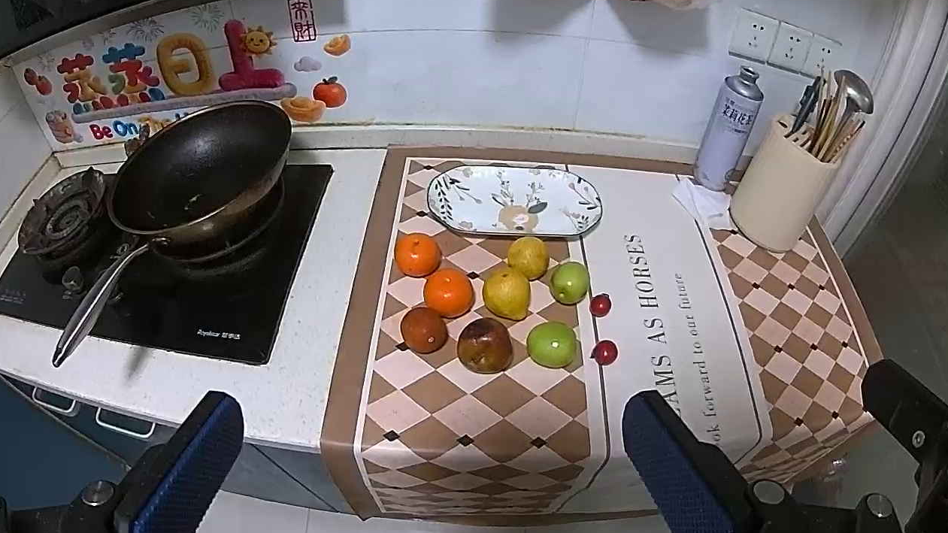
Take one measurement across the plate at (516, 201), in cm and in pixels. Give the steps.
True size ≈ 28.5 cm
Opposite edges: (427, 197), (602, 203)
Size in pixels = √((602 − 427)² + (203 − 197)²) = 175 px
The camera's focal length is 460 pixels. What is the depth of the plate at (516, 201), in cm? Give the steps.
Depth = focal length × true size ÷ size in pixels = 460 × 28.5 ÷ 175 = 74.9 cm
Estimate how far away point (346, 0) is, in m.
0.647
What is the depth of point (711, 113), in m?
0.737
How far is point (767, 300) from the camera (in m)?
0.597
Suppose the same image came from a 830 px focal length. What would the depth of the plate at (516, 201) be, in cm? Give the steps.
Depth = focal length × true size ÷ size in pixels = 830 × 28.5 ÷ 175 = 135.2 cm
